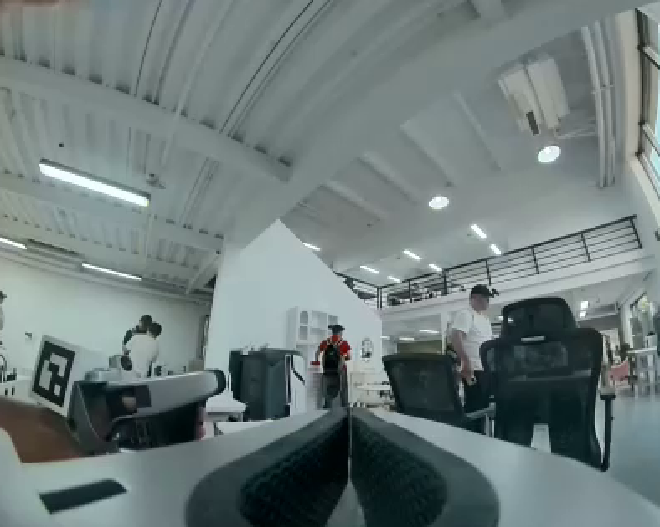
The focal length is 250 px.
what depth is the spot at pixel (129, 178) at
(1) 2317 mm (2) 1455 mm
(1) 2317 mm
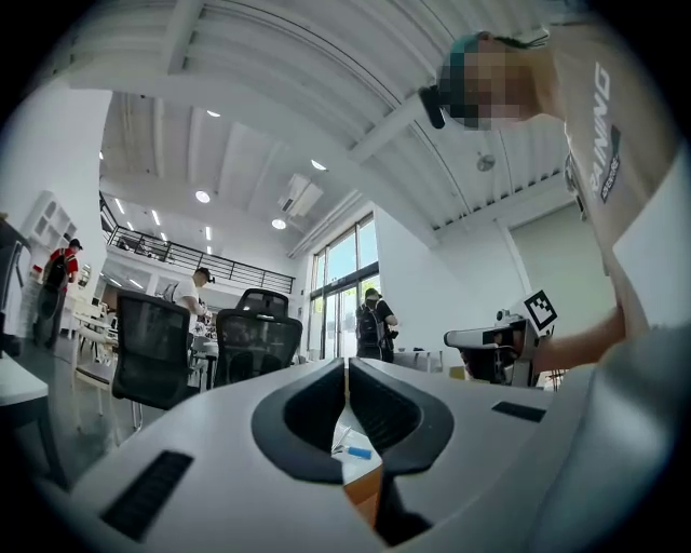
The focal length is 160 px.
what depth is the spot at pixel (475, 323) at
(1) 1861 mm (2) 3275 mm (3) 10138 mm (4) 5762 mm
(1) 1861 mm
